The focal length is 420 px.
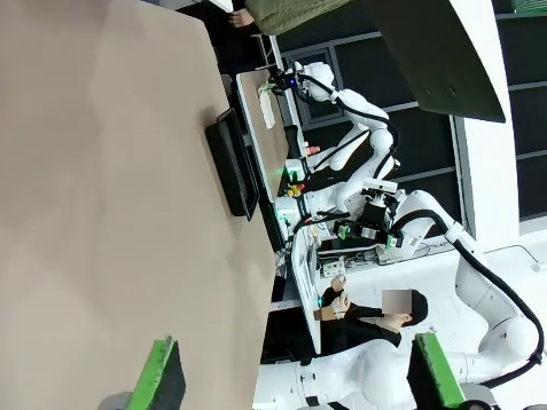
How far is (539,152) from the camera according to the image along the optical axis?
439.3cm

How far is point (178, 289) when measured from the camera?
0.443 m

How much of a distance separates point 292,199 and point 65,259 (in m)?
1.783

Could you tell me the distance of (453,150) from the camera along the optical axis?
15.185 feet

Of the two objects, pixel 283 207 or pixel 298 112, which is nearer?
pixel 283 207

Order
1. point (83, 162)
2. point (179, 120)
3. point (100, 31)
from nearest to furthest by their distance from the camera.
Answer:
point (83, 162), point (100, 31), point (179, 120)

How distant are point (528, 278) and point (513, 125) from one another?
182.0cm

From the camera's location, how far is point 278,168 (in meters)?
2.195

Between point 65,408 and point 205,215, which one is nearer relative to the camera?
point 65,408

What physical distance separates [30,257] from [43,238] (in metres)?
0.020

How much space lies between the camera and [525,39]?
12.899ft

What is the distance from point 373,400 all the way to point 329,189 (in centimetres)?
126.3

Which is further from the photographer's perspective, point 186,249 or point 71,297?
point 186,249

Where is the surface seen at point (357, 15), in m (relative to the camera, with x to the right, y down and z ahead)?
(0.895, -2.111, 4.215)

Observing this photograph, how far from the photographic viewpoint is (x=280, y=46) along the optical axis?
4.403 meters

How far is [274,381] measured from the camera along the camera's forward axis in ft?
2.930

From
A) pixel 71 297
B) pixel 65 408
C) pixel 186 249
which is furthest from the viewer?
pixel 186 249

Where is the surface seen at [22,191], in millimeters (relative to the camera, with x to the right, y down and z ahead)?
(-164, -11, 238)

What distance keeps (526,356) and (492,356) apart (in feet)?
0.277

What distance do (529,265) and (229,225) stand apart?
4.549 metres

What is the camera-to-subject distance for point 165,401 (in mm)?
115

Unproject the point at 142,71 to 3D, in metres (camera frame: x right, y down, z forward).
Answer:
(-0.158, -0.161, 0.468)

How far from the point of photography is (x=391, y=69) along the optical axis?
4.395m
